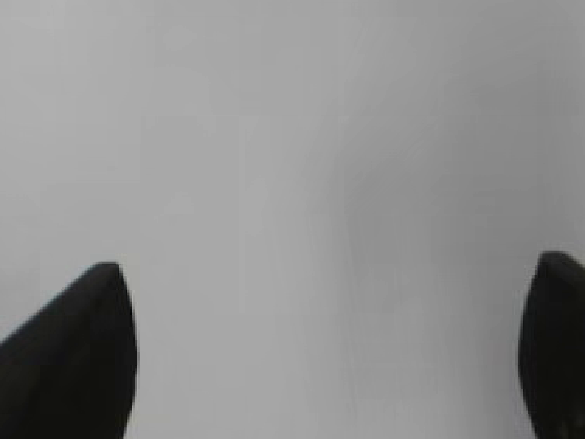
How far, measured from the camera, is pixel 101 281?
111mm

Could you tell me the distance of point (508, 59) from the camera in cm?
32.0

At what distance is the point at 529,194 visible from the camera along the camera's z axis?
1.096 ft

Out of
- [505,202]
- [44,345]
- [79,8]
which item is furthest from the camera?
[505,202]

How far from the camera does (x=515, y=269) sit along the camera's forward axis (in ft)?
1.121

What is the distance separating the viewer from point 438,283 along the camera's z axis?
34.1cm

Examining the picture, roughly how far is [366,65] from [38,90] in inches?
5.27

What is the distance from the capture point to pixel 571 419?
0.104m

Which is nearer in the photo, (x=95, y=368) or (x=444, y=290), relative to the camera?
(x=95, y=368)

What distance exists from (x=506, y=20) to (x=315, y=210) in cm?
11.5

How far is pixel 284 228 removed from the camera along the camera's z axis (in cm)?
33.1

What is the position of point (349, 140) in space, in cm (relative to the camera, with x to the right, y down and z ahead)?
(2.5, -3.4, 32.3)

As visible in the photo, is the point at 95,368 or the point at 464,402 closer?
the point at 95,368

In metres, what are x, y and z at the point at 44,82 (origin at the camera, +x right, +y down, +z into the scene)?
(-0.099, -0.055, 0.310)

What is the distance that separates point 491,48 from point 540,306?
22.8 cm

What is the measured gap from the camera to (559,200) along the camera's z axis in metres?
0.336

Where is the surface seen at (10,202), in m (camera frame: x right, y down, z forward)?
(-0.115, -0.007, 0.321)

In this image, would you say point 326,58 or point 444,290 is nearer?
point 326,58

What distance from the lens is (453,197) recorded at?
1.090 feet

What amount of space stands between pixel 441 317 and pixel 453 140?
81 millimetres

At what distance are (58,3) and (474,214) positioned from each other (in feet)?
0.638

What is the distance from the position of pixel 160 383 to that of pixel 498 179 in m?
0.173

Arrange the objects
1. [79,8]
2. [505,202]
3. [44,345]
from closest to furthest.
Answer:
[44,345]
[79,8]
[505,202]
